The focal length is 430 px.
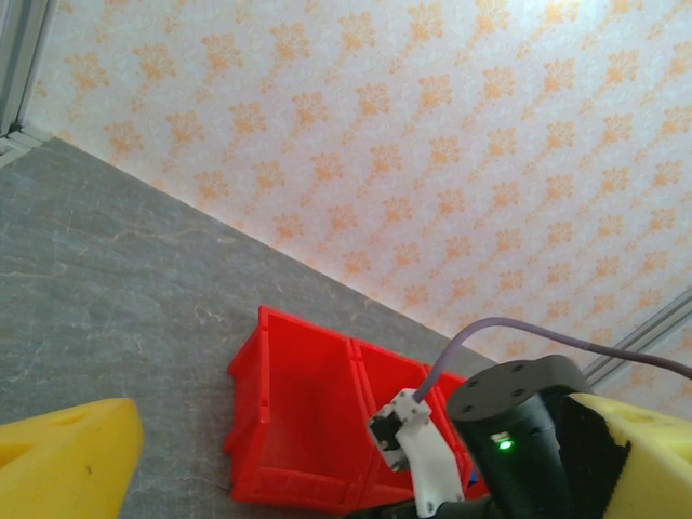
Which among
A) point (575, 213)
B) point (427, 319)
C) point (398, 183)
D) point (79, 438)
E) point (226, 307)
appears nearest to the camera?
point (79, 438)

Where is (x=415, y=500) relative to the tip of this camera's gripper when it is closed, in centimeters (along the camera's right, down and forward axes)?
(4.7, 11.7, 17.5)

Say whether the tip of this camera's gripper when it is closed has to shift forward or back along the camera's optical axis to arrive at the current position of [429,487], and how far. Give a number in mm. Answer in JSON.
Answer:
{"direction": "forward", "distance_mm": 171}

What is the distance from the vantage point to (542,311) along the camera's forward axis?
2.888 feet

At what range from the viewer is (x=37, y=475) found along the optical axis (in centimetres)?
6.8

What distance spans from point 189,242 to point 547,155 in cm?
58.6

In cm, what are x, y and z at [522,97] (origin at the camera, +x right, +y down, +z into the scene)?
(28.0, -25.1, 65.0)

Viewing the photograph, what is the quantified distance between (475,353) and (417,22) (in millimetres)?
619

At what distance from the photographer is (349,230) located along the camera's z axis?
74.8cm

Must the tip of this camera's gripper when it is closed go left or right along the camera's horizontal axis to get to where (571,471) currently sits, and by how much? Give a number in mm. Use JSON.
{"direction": "right", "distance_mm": 47}

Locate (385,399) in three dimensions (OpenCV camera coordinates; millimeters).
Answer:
(60, 186, 569)

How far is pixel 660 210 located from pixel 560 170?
22.5 cm

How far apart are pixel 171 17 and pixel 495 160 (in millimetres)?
526

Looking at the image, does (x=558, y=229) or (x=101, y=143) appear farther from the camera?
(x=558, y=229)

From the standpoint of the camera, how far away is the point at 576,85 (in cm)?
64.6

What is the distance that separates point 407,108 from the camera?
64.6 centimetres

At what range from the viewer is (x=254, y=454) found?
1.129 ft

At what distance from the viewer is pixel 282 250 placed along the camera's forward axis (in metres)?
0.738

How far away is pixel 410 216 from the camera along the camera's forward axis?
0.743m

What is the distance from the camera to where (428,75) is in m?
0.623

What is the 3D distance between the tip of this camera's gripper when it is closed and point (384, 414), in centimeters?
22.4

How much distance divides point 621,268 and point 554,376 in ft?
2.547

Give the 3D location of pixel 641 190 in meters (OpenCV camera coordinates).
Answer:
(0.534, -0.124, 0.747)

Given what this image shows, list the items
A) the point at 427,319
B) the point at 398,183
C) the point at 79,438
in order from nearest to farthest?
the point at 79,438, the point at 398,183, the point at 427,319

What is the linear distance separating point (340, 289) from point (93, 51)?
507mm

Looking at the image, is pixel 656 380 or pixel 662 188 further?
pixel 656 380
